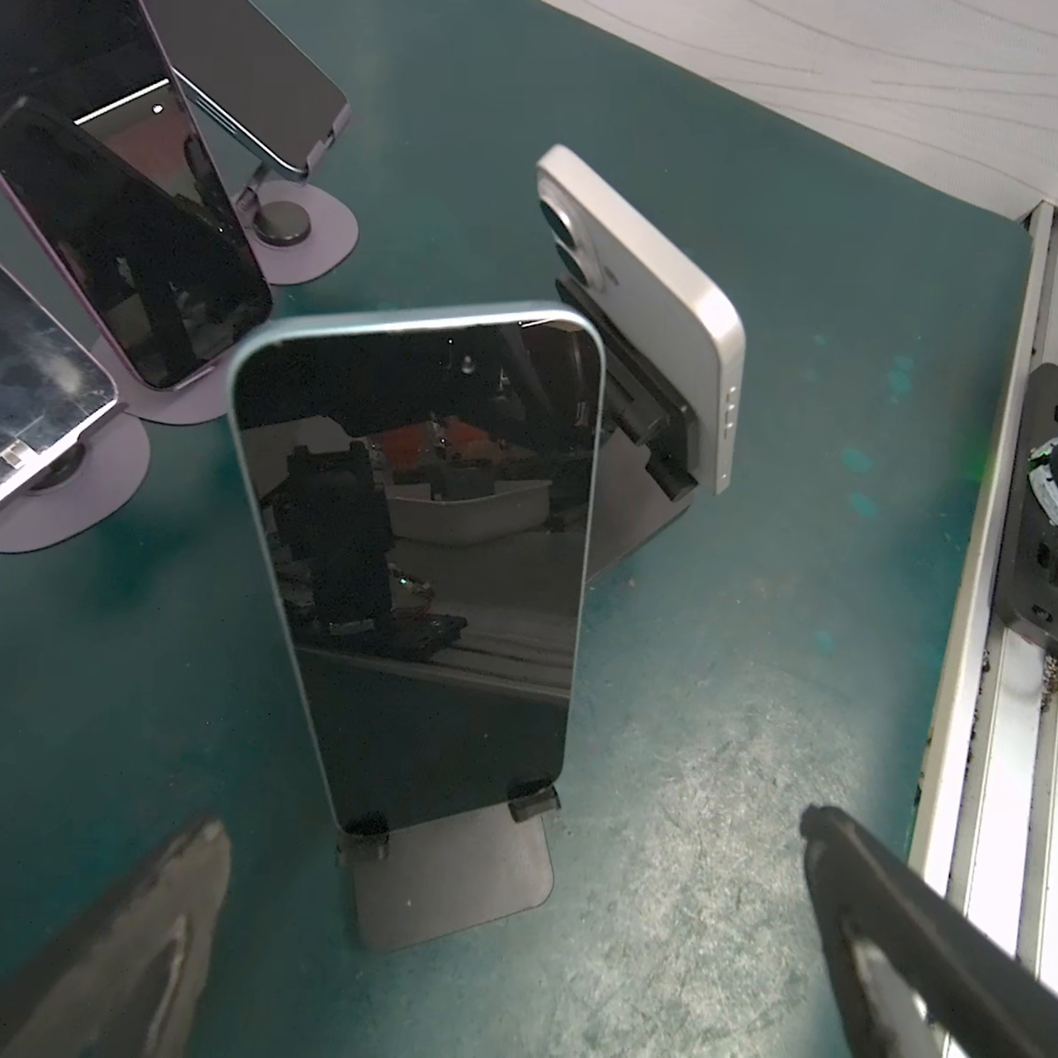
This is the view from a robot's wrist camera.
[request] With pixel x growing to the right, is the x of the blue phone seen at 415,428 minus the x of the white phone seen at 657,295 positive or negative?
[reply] Negative
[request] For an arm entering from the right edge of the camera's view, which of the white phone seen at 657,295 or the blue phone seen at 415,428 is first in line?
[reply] The white phone
